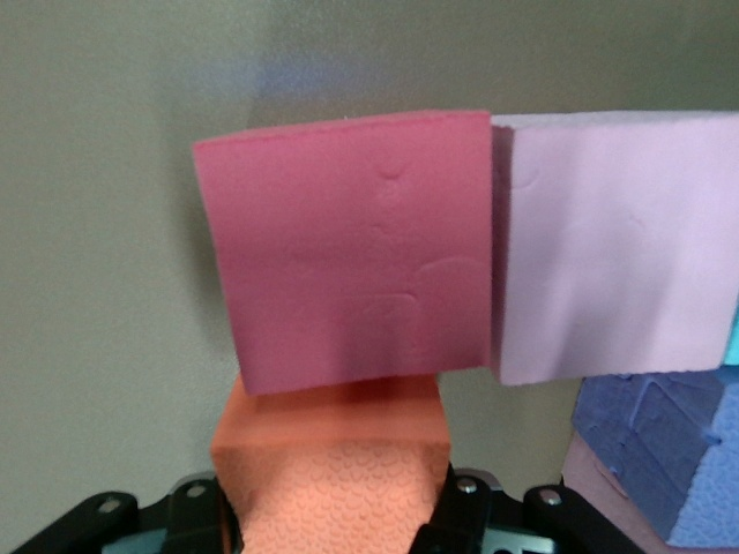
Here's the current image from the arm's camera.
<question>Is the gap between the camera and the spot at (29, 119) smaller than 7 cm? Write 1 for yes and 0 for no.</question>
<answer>0</answer>
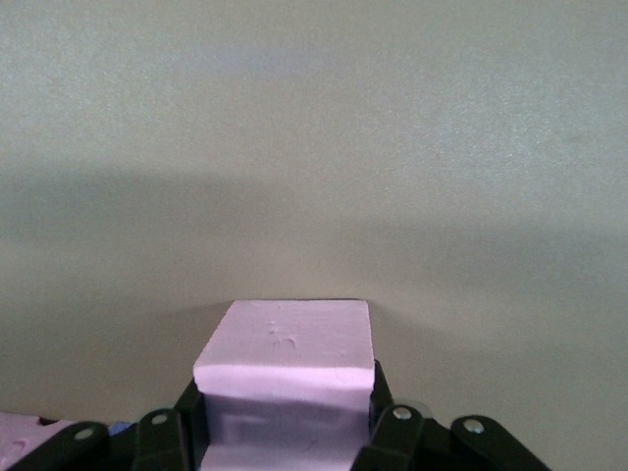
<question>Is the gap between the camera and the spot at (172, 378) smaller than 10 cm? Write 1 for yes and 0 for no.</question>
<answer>0</answer>
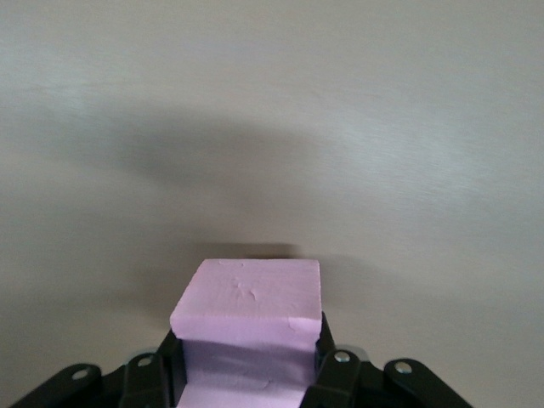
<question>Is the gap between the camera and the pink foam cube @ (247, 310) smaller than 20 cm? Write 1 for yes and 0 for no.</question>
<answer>1</answer>
